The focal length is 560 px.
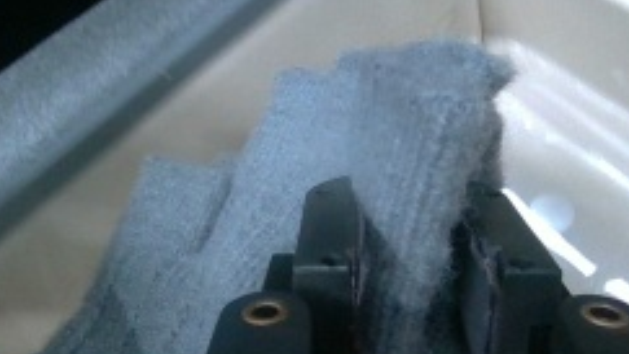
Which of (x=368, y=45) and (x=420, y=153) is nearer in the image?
(x=420, y=153)

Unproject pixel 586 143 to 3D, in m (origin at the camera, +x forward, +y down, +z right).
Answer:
(0.210, -0.013, 0.104)

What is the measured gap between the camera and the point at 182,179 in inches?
5.68

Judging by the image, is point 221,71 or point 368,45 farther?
point 368,45

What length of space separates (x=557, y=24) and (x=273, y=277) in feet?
0.575

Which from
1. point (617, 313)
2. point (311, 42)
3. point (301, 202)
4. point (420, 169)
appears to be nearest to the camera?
point (617, 313)

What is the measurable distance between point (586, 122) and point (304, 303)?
0.183 metres

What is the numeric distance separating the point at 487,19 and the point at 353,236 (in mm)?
182

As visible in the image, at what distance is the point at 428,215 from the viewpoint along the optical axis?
8.6 cm

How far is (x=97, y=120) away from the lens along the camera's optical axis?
0.580ft

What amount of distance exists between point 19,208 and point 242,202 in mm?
93

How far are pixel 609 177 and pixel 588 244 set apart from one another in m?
0.028

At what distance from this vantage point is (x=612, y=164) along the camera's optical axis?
0.203 metres

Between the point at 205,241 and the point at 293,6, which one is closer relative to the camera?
the point at 205,241

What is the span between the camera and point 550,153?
0.698 ft

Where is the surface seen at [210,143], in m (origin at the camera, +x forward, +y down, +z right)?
(0.203, -0.012, -0.036)

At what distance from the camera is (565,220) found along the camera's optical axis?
0.198m

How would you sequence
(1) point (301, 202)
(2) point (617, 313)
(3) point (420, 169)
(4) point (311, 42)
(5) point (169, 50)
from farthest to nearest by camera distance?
1. (4) point (311, 42)
2. (5) point (169, 50)
3. (1) point (301, 202)
4. (3) point (420, 169)
5. (2) point (617, 313)

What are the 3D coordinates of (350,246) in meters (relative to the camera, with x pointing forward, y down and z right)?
(0.077, 0.010, 0.005)

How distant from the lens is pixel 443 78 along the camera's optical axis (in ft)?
0.309

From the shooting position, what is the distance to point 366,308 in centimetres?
8.6

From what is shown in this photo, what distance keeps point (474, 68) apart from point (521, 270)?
0.039 metres

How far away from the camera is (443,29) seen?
23.8 centimetres
